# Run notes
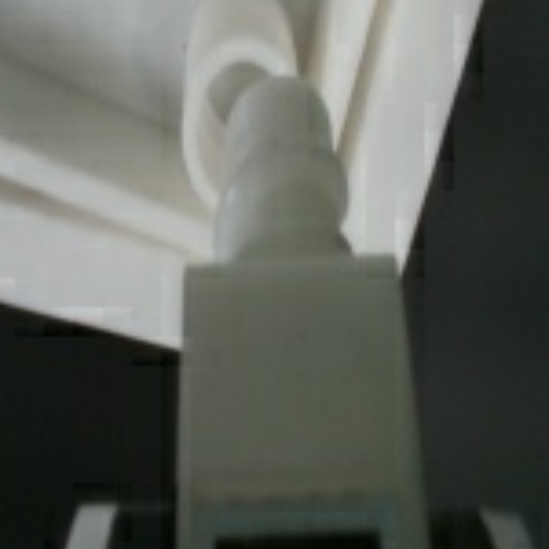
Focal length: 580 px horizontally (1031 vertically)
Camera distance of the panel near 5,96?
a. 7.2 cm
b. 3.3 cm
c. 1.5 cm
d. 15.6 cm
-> d
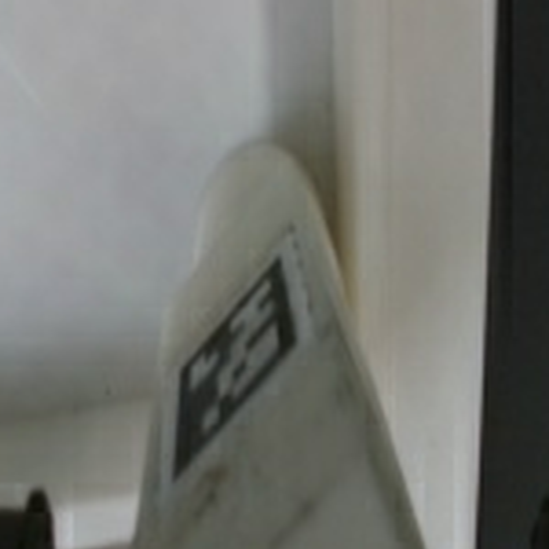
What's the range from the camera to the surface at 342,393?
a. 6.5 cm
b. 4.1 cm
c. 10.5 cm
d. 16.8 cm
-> a
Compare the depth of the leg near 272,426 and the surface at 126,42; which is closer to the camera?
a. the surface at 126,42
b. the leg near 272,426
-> b
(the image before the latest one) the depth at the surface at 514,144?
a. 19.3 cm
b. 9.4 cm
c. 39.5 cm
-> a
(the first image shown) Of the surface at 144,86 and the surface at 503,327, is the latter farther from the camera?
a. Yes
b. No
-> a
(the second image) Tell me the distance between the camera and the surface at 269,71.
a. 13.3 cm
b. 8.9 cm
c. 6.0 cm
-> a
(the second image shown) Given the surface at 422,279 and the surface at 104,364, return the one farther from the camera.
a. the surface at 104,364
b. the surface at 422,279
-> a
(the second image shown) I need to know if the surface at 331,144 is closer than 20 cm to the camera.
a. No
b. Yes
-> b
